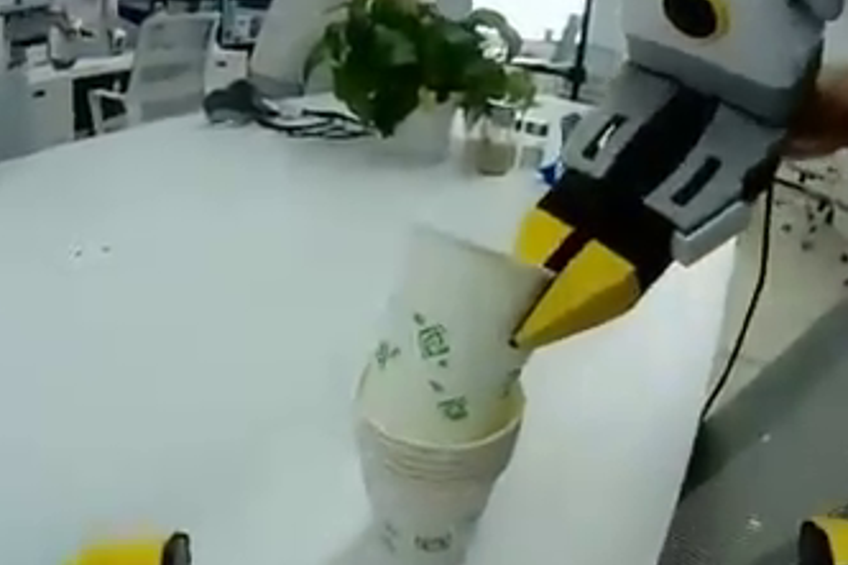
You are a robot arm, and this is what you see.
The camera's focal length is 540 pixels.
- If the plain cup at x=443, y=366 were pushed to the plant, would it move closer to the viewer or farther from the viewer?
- farther
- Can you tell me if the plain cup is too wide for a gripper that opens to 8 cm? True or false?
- false
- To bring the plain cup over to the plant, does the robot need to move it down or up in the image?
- up
